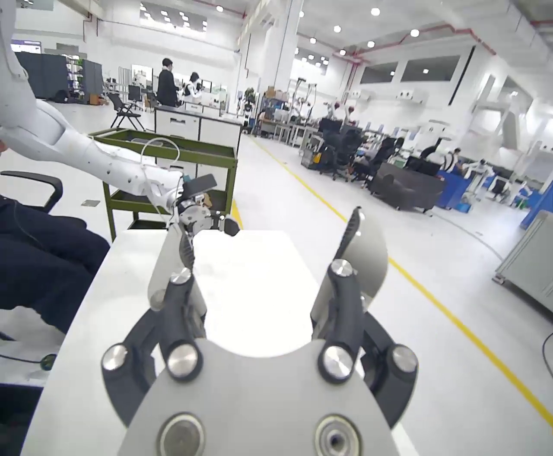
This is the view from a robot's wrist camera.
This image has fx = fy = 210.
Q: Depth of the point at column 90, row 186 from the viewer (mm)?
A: Roughly 1914 millimeters.
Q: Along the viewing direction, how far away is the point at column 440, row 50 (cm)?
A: Roughly 403.1 centimeters from the viewpoint.
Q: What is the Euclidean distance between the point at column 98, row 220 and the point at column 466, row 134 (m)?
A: That's roughly 6.129 meters.
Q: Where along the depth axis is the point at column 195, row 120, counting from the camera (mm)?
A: It's roughly 1561 millimeters from the lens.
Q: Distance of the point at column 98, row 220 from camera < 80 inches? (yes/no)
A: yes
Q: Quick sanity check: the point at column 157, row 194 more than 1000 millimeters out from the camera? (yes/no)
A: no
